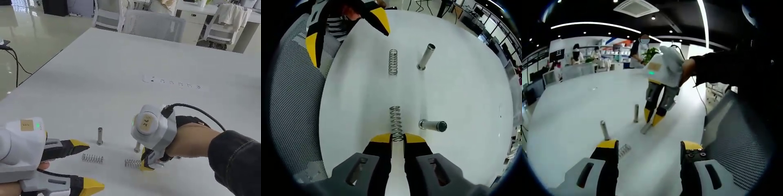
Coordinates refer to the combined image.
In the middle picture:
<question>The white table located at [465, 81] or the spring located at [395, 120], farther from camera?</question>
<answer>The white table.</answer>
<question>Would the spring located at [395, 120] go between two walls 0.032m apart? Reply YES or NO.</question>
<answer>YES.</answer>
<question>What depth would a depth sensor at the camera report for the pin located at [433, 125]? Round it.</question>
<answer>Roughly 0.08m from the viewpoint.</answer>
